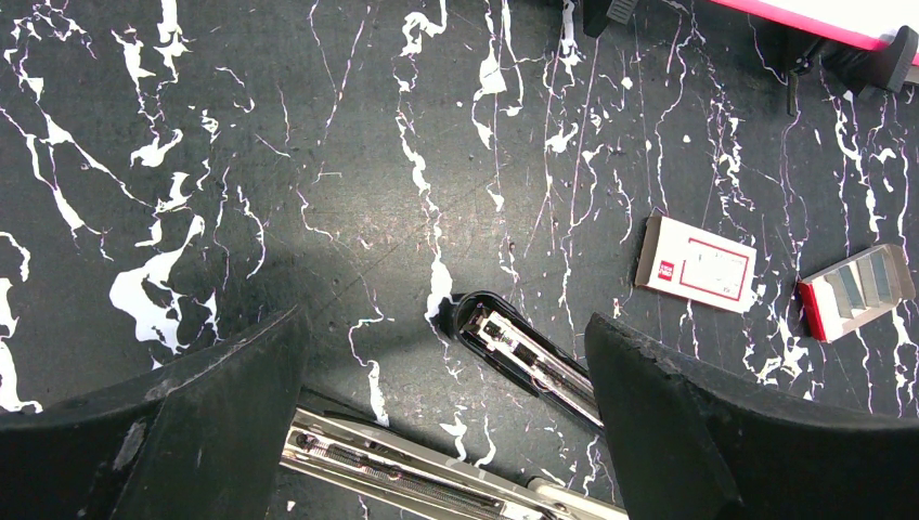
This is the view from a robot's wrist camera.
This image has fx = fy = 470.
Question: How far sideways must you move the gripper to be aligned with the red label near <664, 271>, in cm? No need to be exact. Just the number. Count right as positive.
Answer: 12

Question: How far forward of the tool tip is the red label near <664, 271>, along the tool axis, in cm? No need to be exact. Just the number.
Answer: 8

